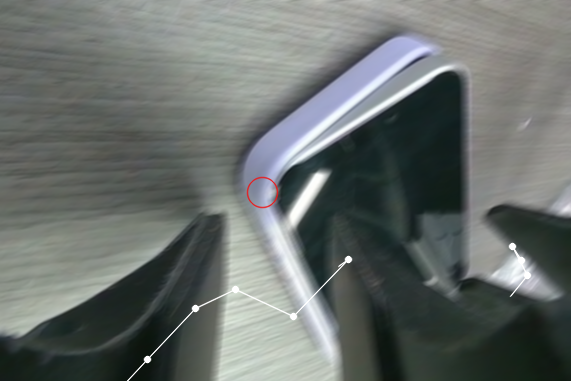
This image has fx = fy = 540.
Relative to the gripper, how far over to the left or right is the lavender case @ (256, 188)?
left: 0.5 centimetres
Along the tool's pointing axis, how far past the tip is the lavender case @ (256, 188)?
0.6 centimetres
